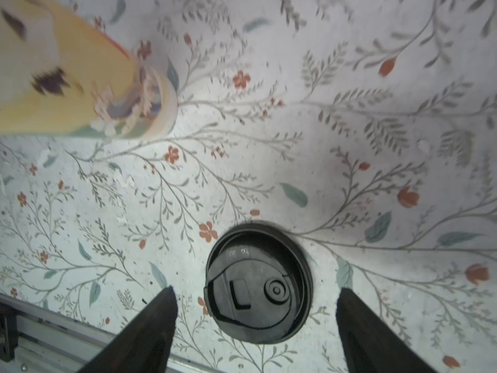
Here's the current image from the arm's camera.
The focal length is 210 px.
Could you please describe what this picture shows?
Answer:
A round black lid-like object and part of a yellowish container rest on a pale surface with a floral pattern, with dark gripper fingers at the bottom edge.
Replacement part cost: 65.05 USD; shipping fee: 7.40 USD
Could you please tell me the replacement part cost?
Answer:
The replacement part cost is 65.05 USD.
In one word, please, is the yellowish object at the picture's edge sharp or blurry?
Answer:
Blurry
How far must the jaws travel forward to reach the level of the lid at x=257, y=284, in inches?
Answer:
1.8 inches.
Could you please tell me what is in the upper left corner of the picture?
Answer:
It is a yellowish container or bottle with a printed design, only partly in view.
